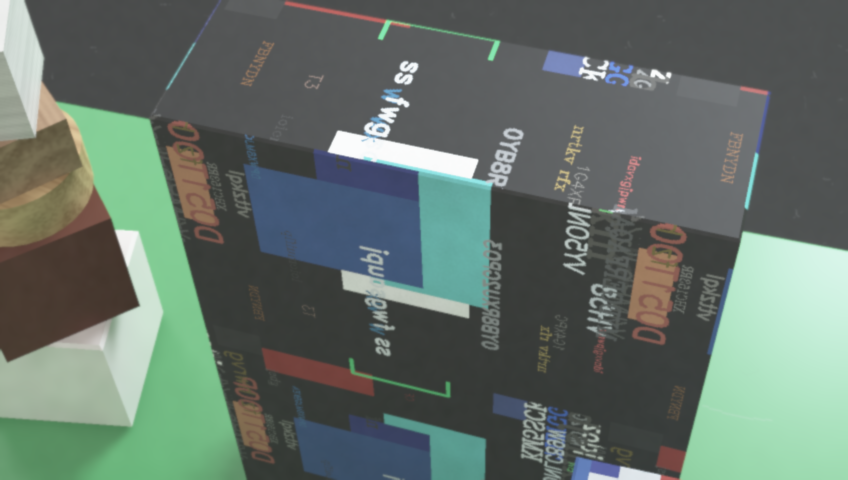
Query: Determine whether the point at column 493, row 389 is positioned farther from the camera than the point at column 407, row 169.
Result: yes
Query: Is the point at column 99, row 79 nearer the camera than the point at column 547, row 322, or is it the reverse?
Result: the point at column 547, row 322
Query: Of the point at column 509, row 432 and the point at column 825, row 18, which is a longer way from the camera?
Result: the point at column 825, row 18
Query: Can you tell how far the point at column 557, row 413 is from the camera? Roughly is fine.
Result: 424 millimetres
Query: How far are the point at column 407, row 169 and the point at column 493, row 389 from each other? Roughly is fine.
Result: 101 millimetres
